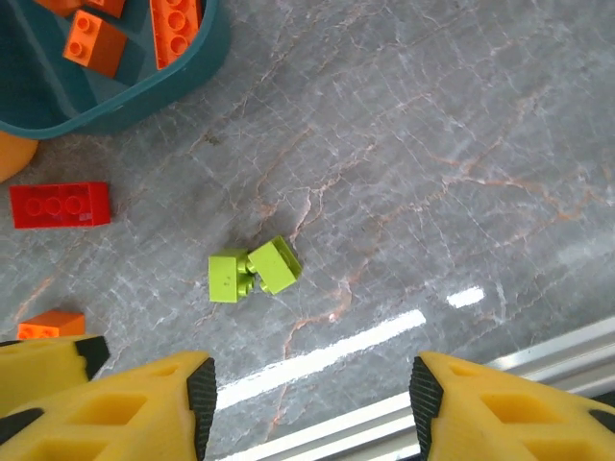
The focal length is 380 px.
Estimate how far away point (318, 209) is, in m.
0.270
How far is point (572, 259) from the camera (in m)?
0.255
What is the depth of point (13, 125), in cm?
21.5
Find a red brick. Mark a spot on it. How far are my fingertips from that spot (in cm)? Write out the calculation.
Where the fingertips would meet: pixel (312, 368), depth: about 9.3 cm
Red brick: pixel (60, 206), depth: about 27.2 cm
Ahead = object depth - fingertip depth = 27.2 - 9.3 = 17.9 cm
Right of the fingertips: about -18.4 cm
Down from the fingertips: about -5.1 cm
Straight-line distance = sqrt(ahead^2 + right^2 + down^2) = sqrt(17.9^2 + (-18.4)^2 + (-5.1)^2) = 26.2 cm
